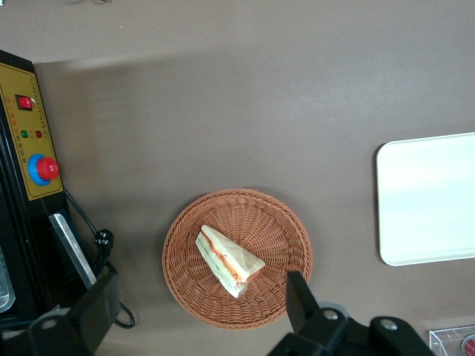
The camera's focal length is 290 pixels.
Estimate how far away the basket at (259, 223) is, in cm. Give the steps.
Physical span ≈ 29.0 cm
Edge pixels: (194, 316), (277, 200)
Span in the image = sqrt((277 - 194)^2 + (316 - 200)^2) = 143 px
Distance = focal length * physical span / span in the image = 290 * 29.0 / 143 = 58.8 cm
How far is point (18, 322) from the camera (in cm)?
47.7
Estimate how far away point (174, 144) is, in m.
0.581
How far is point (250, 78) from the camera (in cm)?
56.1
